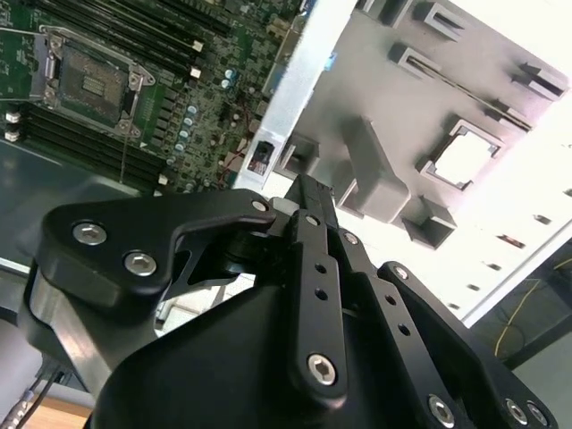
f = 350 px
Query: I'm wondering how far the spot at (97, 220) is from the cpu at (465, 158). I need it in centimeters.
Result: 35.4 cm
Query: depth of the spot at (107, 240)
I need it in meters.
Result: 0.073 m
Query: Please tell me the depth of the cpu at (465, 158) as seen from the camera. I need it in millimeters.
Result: 348 mm
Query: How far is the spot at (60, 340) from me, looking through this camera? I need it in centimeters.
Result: 7.6 cm
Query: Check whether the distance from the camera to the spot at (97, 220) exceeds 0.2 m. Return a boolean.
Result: false
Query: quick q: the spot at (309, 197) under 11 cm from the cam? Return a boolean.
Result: false
